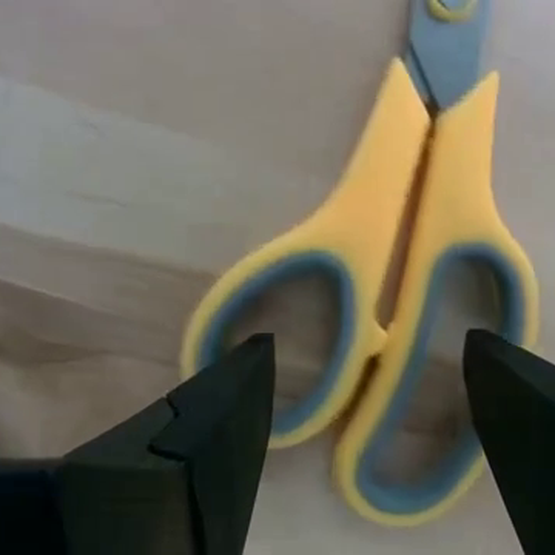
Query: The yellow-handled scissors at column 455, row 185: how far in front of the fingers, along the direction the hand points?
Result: roughly 1.5 centimeters
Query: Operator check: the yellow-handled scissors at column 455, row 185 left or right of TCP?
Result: right
